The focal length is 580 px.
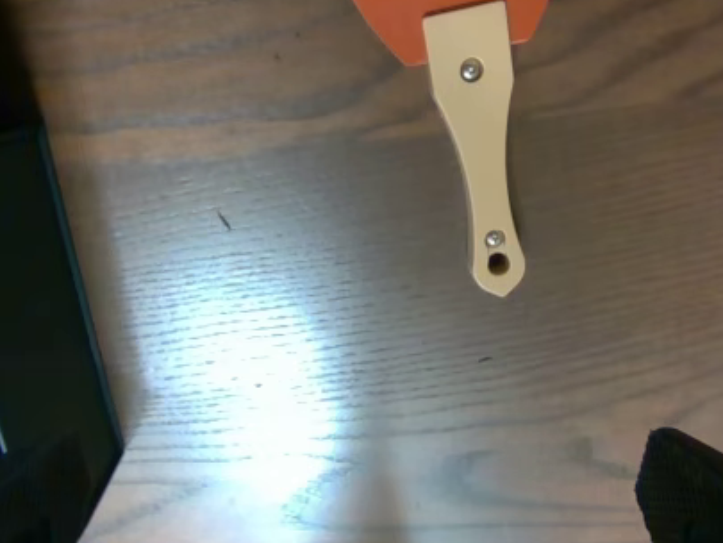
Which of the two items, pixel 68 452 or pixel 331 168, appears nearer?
pixel 68 452

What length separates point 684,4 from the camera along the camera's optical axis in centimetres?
24.5

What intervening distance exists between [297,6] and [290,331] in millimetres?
153

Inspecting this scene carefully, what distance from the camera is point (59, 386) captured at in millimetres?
267

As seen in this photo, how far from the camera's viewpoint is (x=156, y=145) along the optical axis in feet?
0.858

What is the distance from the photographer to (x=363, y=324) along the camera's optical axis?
297 millimetres

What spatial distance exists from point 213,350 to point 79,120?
12.7 centimetres

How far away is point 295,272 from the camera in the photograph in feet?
0.937

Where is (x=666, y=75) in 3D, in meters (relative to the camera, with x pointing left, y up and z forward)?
(-0.136, 0.087, 0.256)

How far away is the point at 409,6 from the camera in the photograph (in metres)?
0.229

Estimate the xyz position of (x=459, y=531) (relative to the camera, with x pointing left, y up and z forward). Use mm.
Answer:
(-59, -156, 349)

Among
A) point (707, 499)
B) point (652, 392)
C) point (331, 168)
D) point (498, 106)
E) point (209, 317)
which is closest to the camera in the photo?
point (707, 499)

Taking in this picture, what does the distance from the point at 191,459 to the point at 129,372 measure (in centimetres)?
6.3

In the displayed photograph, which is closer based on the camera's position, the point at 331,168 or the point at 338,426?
the point at 331,168

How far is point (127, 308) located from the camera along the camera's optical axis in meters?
0.290

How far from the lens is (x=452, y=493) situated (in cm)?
33.8

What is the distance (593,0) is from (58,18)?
0.746ft

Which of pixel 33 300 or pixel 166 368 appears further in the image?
pixel 166 368

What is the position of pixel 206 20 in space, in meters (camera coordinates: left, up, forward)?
(0.066, 0.106, 0.243)

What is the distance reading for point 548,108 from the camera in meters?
0.260

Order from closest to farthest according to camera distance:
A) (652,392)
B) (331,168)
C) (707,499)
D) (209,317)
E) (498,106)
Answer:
(707,499) → (498,106) → (331,168) → (209,317) → (652,392)

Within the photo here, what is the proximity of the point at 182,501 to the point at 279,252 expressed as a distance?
16.4 cm

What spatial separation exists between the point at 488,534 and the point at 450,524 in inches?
0.98
